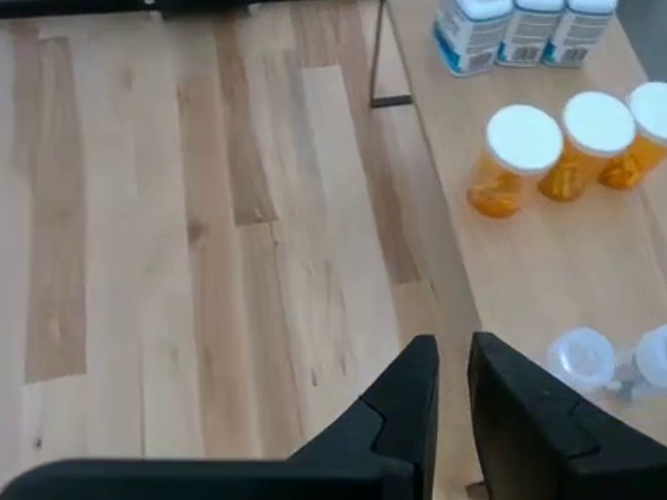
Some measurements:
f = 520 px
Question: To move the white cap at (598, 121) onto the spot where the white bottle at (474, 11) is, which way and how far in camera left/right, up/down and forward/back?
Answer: 2.7 inches to the left, 3.5 inches up and 1.7 inches forward.

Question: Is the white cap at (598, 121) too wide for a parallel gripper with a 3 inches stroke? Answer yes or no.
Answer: No.

